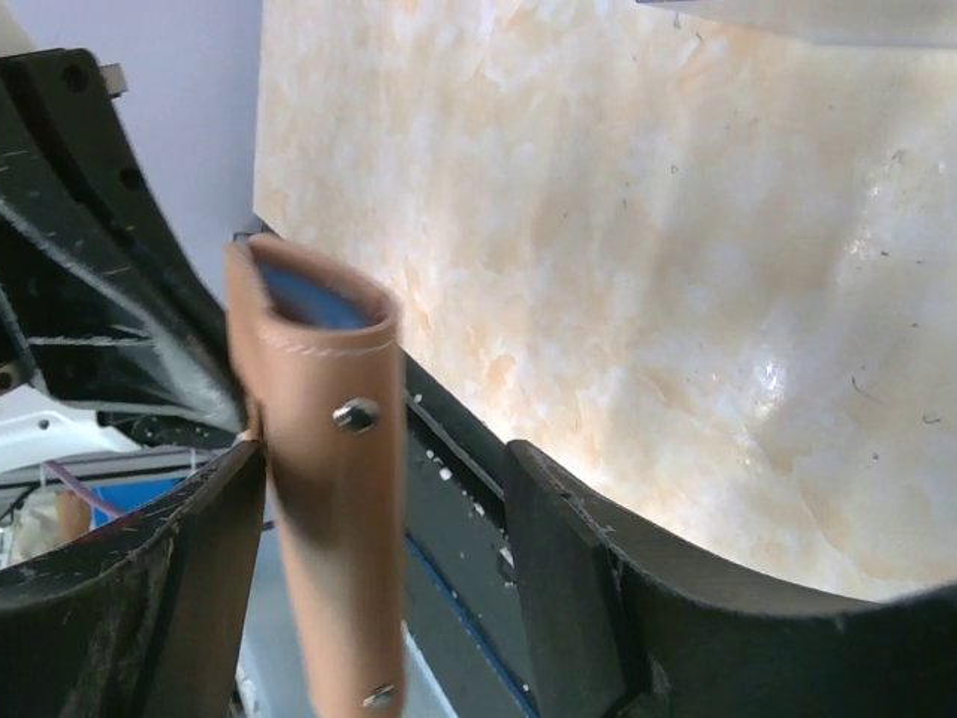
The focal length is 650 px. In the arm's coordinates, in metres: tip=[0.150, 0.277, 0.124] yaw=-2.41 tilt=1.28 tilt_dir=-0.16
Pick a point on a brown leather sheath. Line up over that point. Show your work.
Brown leather sheath: pixel (323, 374)
Spot straight below the gripper: (719, 425)
Offset right in the picture ≈ 0.025 m (measured in the arm's xy plane; from this camera angle, the point appears left of the landing spot)
Offset up in the picture ≈ 0.019 m
Picture right, in the arm's axes = (cos(yaw), sin(yaw)) = (cos(-2.41), sin(-2.41)) = (-0.744, -0.668)
Picture up, in the arm's axes = (-sin(yaw), cos(yaw)) = (0.668, -0.744)
Move = offset right * picture right + offset up * picture up = 0.025 * (-0.744, -0.668) + 0.019 * (0.668, -0.744) = (-0.006, -0.031) m
Goal = tip + move = (0.150, 0.277) + (-0.006, -0.031) = (0.144, 0.246) m
Length of the move = sqrt((-0.006)^2 + (-0.031)^2) = 0.032 m
Lined up already (within 0.02 m)? 0.032 >= 0.02, so no
